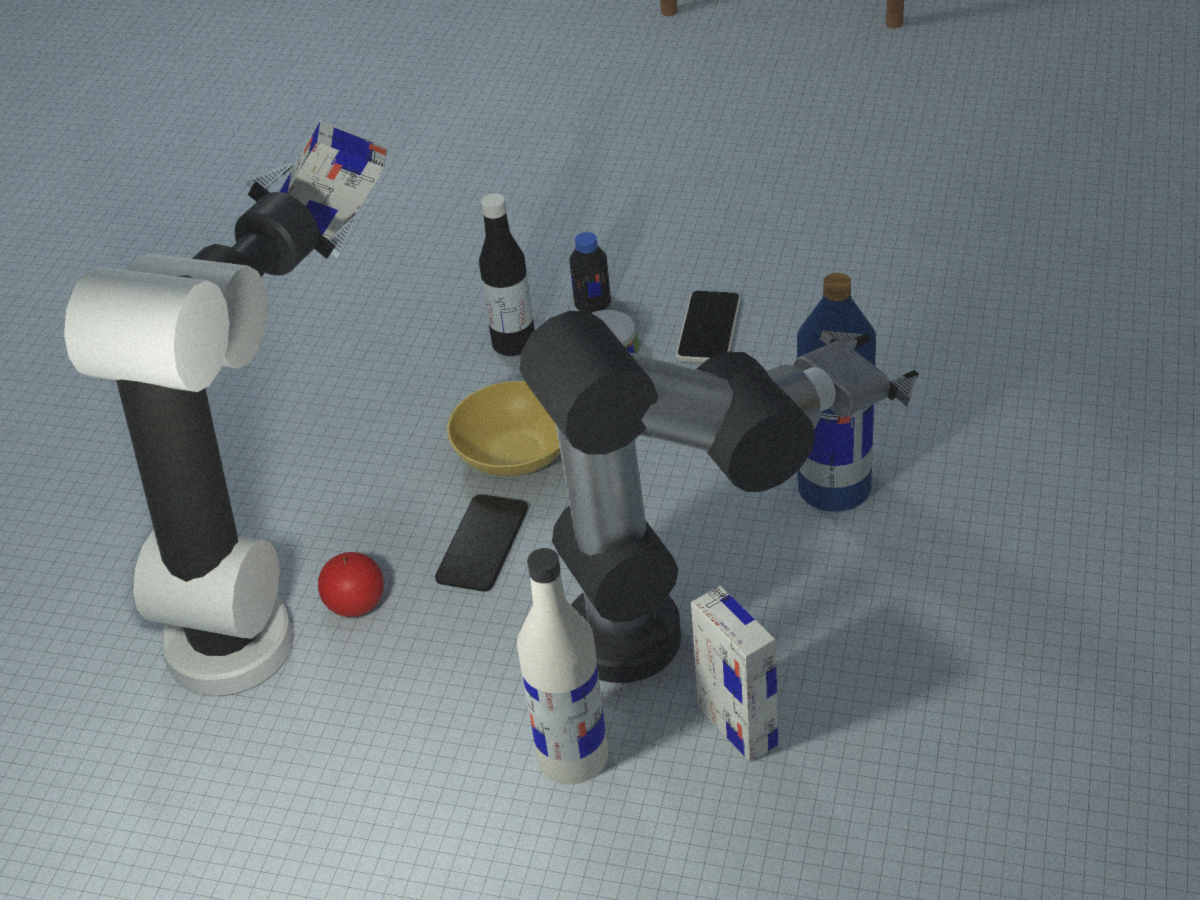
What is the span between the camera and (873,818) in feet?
5.800

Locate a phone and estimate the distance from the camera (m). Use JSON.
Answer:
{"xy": [481, 543], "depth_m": 2.084}

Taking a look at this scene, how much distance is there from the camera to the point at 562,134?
2.730 meters

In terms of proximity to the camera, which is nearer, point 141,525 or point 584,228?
point 141,525

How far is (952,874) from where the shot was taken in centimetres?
171.3

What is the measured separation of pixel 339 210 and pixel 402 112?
2.564ft

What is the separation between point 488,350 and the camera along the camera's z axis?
2.359 meters

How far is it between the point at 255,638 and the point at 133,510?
32.4cm

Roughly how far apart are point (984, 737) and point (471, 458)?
0.722m

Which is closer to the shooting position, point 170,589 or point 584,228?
point 170,589

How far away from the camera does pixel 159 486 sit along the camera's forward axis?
1802 millimetres

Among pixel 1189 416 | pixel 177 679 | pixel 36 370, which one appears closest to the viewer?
pixel 177 679

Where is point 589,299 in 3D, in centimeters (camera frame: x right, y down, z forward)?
(-1.4, -20.4, 238.4)

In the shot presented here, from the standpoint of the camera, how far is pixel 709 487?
2133 mm

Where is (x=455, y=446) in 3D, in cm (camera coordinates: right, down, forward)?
(-17.7, -0.4, 215.0)

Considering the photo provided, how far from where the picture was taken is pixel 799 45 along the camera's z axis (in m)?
2.866

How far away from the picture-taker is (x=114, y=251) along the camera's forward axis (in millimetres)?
2599

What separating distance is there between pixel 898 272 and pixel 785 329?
0.640 ft
